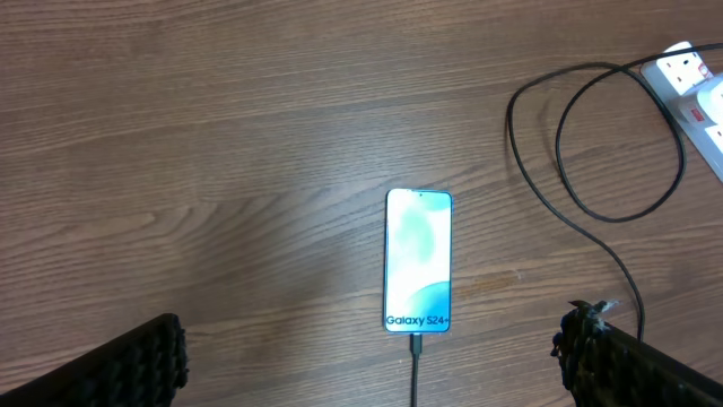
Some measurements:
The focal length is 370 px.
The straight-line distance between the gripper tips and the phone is thirty-two centimetres.
